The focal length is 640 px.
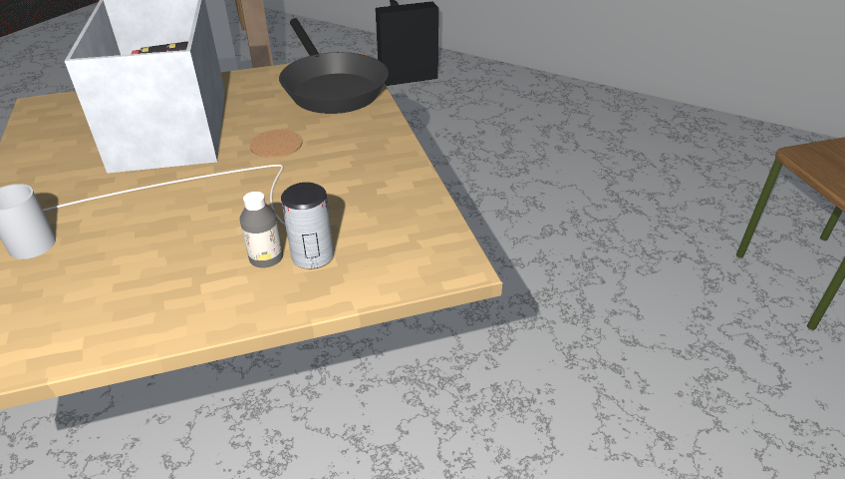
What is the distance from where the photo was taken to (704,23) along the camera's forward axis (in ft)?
10.20

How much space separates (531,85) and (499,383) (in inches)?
81.60

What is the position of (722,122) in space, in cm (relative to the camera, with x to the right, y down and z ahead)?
(151.6, -59.1, 321.3)

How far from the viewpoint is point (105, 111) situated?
1113 millimetres

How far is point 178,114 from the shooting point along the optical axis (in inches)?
44.93

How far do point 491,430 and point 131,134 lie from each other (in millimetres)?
1245

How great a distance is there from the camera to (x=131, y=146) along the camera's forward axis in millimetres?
1162

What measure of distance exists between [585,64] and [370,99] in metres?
2.48

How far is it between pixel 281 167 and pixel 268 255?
0.28 metres

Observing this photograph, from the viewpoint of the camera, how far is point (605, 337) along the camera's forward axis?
210.9 centimetres

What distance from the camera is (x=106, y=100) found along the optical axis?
1.10 m

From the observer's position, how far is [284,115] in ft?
4.45

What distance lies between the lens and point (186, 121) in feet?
3.78

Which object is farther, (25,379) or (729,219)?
(729,219)

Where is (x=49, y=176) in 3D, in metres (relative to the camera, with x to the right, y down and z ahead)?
(-0.692, -0.117, 1.180)

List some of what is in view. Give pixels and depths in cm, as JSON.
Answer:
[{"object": "bottle", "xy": [260, 232], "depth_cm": 93.9}]

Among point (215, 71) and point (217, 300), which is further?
point (215, 71)
